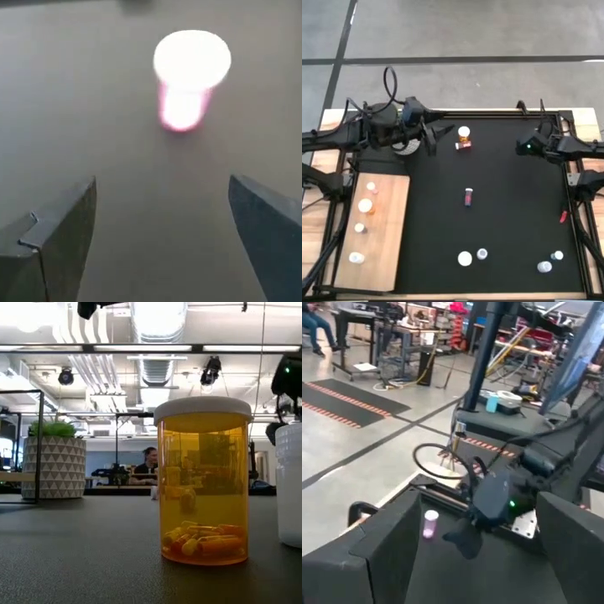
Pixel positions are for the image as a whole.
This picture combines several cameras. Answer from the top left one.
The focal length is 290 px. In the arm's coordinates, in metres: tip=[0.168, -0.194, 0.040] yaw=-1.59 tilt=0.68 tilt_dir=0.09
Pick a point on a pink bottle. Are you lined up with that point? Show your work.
Pink bottle: at (187, 84)
Where the gripper would land if lowered straight down: (169, 204)
Offset right in the picture ≈ 0.008 m
Offset up in the picture ≈ 0.042 m
Picture right, in the arm's axes = (cos(yaw), sin(yaw)) = (cos(-1.59), sin(-1.59)) = (-0.019, -1.000)
Picture up, in the arm's axes = (-sin(yaw), cos(yaw)) = (1.000, -0.019)
Move = offset right * picture right + offset up * picture up = 0.008 * (-0.019, -1.000) + 0.042 * (1.000, -0.019) = (0.042, -0.009) m
Goal = tip + move = (0.168, -0.194) + (0.042, -0.009) = (0.210, -0.203) m
Length of the move = sqrt(0.042^2 + (-0.009)^2) = 0.043 m
Lined up (within 0.02 m)? 0.043 >= 0.02, so no
